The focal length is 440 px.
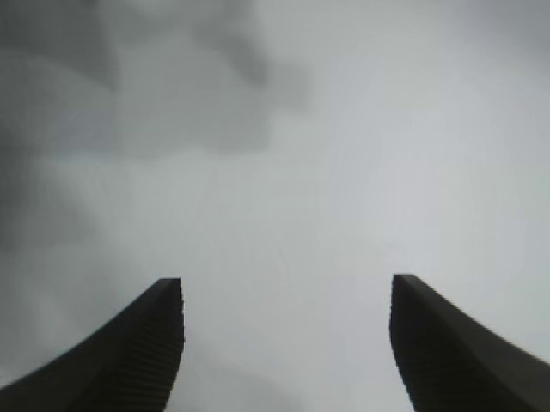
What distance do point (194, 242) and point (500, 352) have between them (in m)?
0.199

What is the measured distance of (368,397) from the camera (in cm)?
29.2

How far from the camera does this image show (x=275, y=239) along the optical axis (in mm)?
257

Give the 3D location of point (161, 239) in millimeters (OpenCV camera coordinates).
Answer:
(-68, 25, 258)

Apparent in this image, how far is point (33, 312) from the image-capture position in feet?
0.890

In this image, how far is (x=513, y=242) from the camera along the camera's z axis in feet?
0.853

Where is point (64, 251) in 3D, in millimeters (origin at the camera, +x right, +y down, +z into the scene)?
(-125, 32, 259)

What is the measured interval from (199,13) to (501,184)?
0.611 ft

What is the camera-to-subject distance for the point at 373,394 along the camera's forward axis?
29.1 centimetres

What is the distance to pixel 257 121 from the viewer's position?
237 millimetres

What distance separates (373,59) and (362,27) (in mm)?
17

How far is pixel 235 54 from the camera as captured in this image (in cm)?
22.7

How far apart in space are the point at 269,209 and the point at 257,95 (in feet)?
0.209

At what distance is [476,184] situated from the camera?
0.248m

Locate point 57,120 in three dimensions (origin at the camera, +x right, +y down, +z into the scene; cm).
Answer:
(-11.7, -4.0, 23.6)

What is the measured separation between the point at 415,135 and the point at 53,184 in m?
0.201

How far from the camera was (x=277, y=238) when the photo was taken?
0.257 m

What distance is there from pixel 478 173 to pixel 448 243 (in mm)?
44
